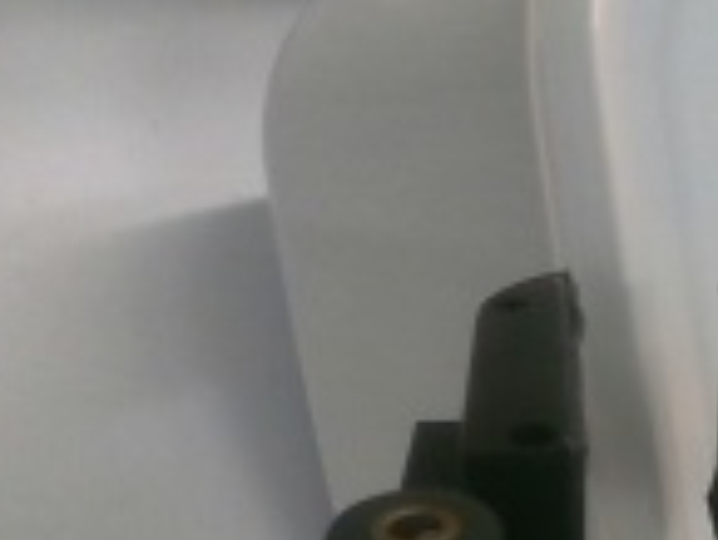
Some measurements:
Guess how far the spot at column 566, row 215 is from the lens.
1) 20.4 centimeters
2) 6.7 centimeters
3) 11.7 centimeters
3)
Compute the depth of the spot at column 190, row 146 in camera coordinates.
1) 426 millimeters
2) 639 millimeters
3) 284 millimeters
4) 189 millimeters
4)
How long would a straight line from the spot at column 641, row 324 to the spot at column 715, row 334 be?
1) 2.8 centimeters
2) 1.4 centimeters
2)
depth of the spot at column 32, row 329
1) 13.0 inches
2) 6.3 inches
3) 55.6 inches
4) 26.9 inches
2)
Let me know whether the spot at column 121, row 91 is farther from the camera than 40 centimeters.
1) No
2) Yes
1)
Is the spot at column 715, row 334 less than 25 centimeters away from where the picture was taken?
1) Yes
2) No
1)
